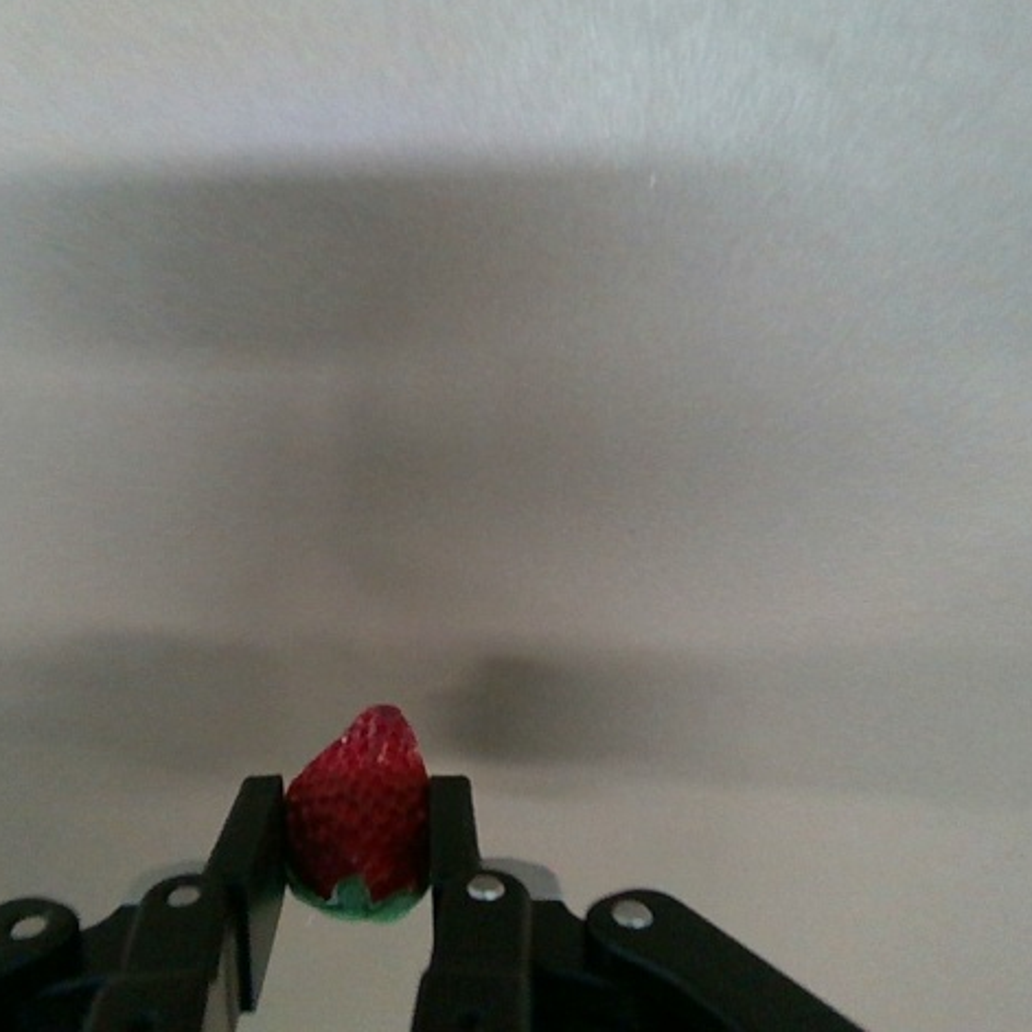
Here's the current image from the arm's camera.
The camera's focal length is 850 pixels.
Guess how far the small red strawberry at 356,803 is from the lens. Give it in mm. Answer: That's 145 millimetres.
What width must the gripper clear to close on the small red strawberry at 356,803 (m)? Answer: 0.024 metres
